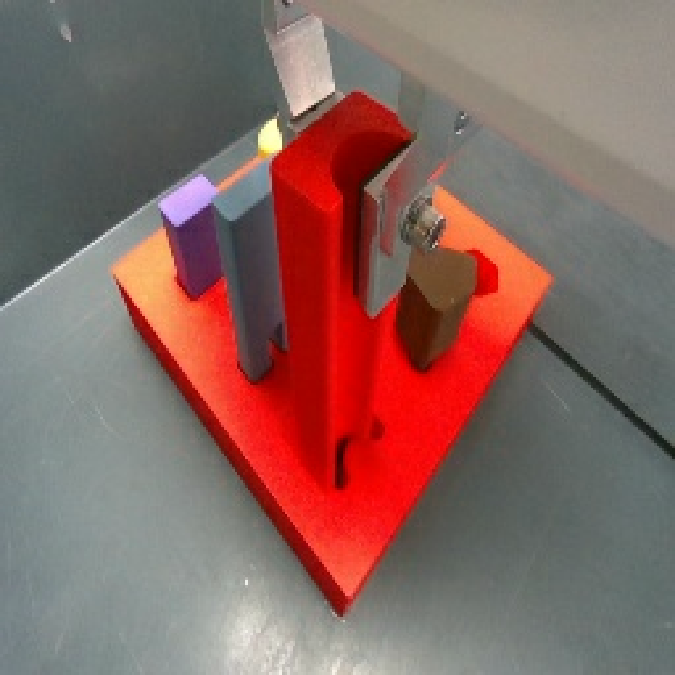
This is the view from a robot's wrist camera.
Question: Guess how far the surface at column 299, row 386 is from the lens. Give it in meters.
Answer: 0.206 meters

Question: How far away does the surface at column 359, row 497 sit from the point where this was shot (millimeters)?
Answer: 226 millimeters

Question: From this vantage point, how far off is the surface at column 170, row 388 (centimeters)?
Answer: 30.5 centimeters

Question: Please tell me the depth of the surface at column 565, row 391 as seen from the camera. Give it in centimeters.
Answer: 32.1 centimeters

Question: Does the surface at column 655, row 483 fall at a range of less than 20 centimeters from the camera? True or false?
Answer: false

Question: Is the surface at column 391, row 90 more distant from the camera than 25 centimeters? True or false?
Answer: true

